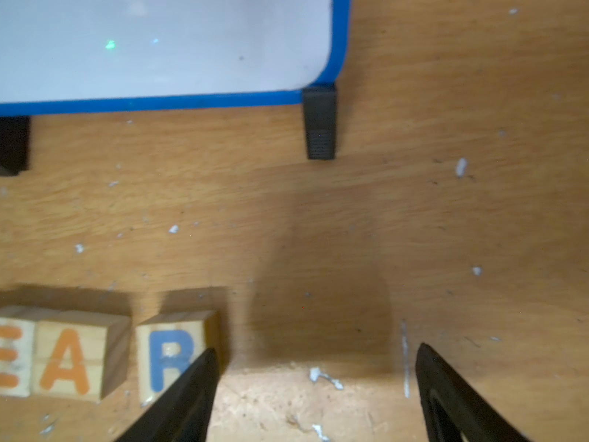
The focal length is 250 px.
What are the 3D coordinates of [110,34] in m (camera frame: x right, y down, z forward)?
(-0.067, -0.063, 0.093)

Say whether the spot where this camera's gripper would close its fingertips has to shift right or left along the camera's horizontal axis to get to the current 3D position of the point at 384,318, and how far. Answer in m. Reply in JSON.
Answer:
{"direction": "right", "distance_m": 0.036}

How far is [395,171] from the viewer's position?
0.375 ft

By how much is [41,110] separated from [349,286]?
5.95 inches

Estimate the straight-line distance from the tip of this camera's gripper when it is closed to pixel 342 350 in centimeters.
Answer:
2.5

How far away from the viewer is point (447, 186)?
11.2 centimetres

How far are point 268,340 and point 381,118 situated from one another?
11.1 centimetres

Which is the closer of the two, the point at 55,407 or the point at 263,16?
the point at 263,16

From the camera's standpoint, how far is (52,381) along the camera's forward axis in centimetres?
11.0

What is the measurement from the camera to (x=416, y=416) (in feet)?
0.361

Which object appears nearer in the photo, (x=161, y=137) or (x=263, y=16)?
(x=263, y=16)

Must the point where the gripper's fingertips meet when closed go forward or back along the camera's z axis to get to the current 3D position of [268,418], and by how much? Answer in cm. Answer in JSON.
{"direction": "forward", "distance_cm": 2.0}

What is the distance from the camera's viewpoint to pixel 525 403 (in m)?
0.107

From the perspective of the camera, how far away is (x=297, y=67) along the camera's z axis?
0.092 metres

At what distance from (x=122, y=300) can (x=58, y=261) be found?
0.036 meters

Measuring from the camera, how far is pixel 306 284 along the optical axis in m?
0.116

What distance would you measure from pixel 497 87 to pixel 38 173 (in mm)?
225

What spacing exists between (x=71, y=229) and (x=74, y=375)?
61 millimetres

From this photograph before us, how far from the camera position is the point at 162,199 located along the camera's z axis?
4.81 inches

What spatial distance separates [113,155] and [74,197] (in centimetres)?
2.7

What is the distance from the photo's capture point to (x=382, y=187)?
115mm

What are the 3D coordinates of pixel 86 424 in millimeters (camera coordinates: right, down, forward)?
(-98, 89, 123)

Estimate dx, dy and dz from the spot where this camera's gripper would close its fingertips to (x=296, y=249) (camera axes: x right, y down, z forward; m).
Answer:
(-0.004, -0.038, 0.022)

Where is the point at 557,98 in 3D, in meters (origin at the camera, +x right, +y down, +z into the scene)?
(0.125, -0.054, 0.110)

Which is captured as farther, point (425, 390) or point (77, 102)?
point (77, 102)
